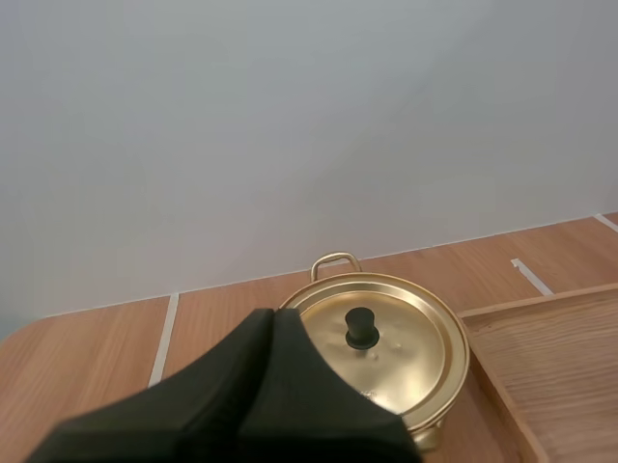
Which object, pixel (304, 38) or pixel (461, 184), has more distance to the camera?
pixel (461, 184)
Need depth of pixel (404, 263) from the camera. In millimetres, please. Write numbers in words.
five hundred seven millimetres
does the camera sit more than 200 millimetres from pixel (124, 152)
True or false?
true
distance from camera to pixel (399, 109) (millimetres)? Write numbers in words.
four hundred twenty-three millimetres
